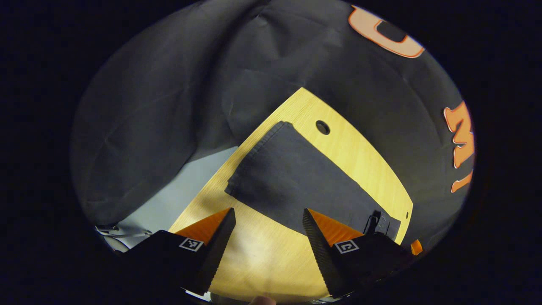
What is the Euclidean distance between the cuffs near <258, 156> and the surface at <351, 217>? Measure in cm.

31.5

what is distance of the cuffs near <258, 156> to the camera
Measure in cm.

25.9

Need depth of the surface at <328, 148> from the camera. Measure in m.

0.357

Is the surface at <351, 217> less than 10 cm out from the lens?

no

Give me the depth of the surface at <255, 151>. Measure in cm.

26.0

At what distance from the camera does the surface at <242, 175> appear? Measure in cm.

23.3

